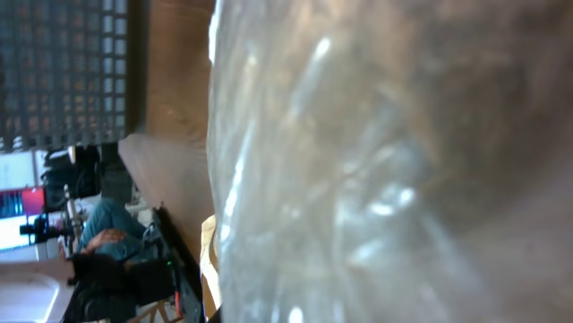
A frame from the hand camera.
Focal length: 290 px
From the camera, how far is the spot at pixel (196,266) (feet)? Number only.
1.5

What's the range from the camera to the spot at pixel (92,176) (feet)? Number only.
11.2

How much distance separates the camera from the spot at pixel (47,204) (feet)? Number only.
8.0

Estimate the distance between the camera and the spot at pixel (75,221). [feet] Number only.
7.3

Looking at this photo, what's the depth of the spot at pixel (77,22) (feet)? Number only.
1.6

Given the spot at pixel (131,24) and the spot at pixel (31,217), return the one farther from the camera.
spot at pixel (31,217)

